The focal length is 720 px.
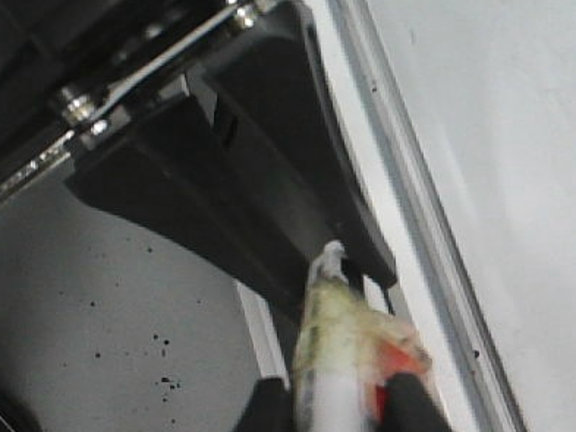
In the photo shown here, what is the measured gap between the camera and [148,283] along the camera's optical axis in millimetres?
1130

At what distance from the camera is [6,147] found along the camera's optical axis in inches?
6.77

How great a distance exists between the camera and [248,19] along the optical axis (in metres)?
0.146

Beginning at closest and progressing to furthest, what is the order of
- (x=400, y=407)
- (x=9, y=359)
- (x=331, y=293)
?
(x=400, y=407), (x=331, y=293), (x=9, y=359)

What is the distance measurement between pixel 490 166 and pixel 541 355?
0.221 ft

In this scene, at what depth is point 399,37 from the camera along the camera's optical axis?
0.296m

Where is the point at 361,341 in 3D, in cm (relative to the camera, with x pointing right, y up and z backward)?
(1.3, -2.3, -13.0)

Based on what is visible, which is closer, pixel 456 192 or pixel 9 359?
pixel 456 192

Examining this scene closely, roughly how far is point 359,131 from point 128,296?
826 millimetres

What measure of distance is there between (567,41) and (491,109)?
4.4cm

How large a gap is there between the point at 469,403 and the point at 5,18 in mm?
241

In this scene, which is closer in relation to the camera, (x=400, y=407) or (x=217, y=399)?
(x=400, y=407)

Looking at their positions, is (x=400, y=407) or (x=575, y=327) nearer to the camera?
(x=400, y=407)

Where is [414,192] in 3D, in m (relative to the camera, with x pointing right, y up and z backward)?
(0.053, 0.010, -0.301)

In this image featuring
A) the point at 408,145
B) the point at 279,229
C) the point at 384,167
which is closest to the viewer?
the point at 279,229

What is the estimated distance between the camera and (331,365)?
0.120 m

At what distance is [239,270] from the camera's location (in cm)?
17.1

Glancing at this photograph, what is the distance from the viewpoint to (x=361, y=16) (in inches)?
12.79

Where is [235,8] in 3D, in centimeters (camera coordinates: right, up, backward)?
(-1.0, 4.1, -14.5)

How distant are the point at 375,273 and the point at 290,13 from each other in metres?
0.062

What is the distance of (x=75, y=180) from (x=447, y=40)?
15.5cm

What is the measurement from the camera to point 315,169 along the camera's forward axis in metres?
0.159

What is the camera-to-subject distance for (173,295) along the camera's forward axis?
3.705 ft
